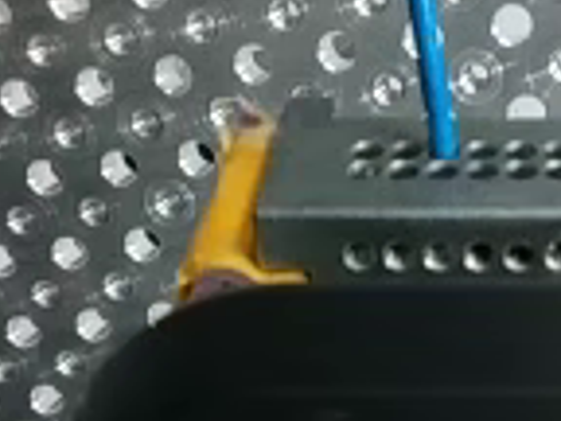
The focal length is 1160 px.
Q1. Which is the more distant of the connector at (x=477, y=200) and pixel (x=13, y=9)?
A1. pixel (x=13, y=9)

Q2. What is the distance between the camera and pixel (x=64, y=95) (centimetres)? Just the number.
A2. 28.9

Q3. What's the depth to pixel (x=33, y=395) (centimetres)? Just the number.
A3. 32.4

Q4. How long would a straight line from the connector at (x=477, y=200) to pixel (x=492, y=251) be (centimetres)? Just the number.
A4. 0.6

Q5. Depth to pixel (x=492, y=251), please. In centimetres, please. Just the number.
A5. 12.3

